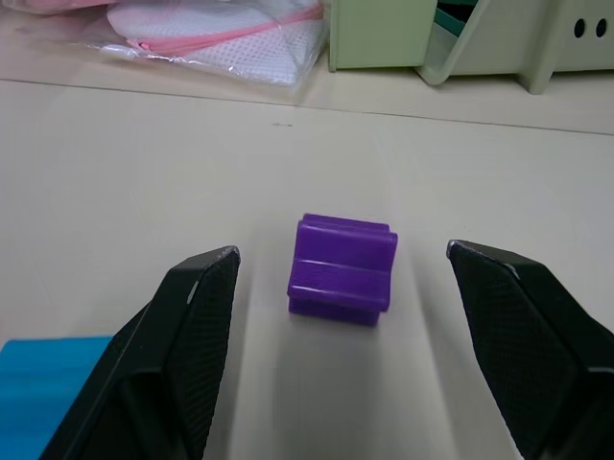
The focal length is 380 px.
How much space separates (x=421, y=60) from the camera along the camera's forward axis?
0.26 metres

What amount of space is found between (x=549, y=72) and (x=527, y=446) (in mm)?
258

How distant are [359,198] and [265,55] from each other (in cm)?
12.9

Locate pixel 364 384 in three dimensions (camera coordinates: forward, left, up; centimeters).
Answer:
(11.4, -1.7, -4.8)

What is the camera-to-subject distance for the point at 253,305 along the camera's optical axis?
131mm

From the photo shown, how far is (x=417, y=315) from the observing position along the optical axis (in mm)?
132

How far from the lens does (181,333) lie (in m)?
0.06

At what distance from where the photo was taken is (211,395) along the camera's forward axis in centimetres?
7.8

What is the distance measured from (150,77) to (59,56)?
7.6 cm

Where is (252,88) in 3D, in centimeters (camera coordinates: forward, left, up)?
(25.0, 3.6, 9.3)

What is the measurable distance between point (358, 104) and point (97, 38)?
0.19 m

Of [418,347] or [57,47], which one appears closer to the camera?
[418,347]

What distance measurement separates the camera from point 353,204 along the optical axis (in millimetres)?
168

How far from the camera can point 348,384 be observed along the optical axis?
11.4 centimetres

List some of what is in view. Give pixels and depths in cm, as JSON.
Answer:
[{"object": "purple cube", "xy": [342, 268], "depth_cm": 11.8}]

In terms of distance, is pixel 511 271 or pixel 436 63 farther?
pixel 436 63

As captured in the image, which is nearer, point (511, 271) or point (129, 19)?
point (511, 271)

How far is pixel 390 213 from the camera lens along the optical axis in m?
0.17
